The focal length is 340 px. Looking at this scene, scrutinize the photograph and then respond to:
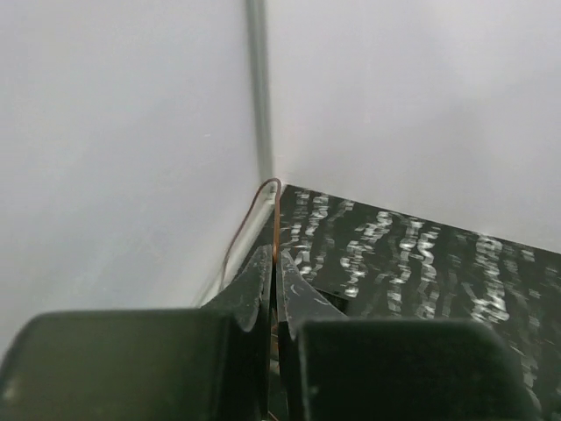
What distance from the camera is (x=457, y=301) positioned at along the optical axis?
0.676 m

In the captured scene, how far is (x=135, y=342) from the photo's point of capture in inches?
1.27

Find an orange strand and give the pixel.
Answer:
(277,219)

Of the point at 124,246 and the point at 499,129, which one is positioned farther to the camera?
the point at 499,129

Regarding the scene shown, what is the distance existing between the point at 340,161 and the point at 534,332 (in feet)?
1.665

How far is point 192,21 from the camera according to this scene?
0.496 metres

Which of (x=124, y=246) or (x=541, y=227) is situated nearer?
(x=124, y=246)

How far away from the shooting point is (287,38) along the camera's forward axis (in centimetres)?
64.0

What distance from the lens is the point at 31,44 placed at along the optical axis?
31.0cm

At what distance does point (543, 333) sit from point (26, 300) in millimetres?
816

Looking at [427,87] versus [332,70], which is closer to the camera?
[427,87]

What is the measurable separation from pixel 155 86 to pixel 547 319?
79.6cm

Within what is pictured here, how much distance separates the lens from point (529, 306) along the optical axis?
2.174 ft

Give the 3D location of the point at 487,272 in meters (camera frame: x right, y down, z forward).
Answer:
(0.437, 0.124, 0.718)

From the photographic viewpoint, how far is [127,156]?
450 mm

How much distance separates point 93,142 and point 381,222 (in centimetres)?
63.6

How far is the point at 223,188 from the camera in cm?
72.1

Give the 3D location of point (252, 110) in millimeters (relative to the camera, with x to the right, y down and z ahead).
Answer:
(-65, -225, 743)
